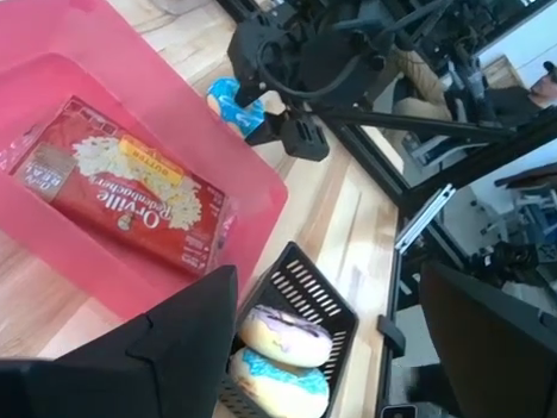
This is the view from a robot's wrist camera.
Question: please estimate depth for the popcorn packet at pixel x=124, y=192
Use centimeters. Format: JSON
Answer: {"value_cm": 32}

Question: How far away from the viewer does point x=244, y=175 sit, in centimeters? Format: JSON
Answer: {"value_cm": 40}

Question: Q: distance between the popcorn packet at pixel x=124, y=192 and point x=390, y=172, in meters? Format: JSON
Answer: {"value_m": 0.56}

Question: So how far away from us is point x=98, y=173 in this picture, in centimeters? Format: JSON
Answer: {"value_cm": 31}

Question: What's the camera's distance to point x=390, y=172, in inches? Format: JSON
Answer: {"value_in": 30}

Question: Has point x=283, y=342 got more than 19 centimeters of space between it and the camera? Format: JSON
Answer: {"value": true}

